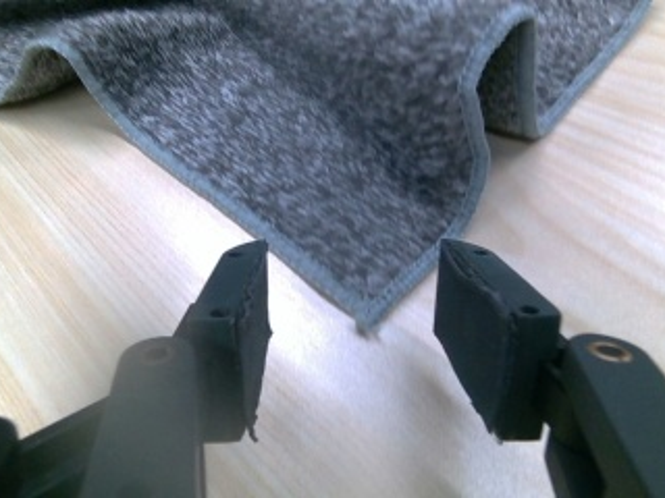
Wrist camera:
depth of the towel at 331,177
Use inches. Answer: ~6.4 in
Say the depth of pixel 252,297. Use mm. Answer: ~84 mm
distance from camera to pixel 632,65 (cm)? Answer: ~18.9 cm
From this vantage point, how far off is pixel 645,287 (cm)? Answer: ~13.5 cm
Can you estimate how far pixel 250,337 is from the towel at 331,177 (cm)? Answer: ~9.2 cm
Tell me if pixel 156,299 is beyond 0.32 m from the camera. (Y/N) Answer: N
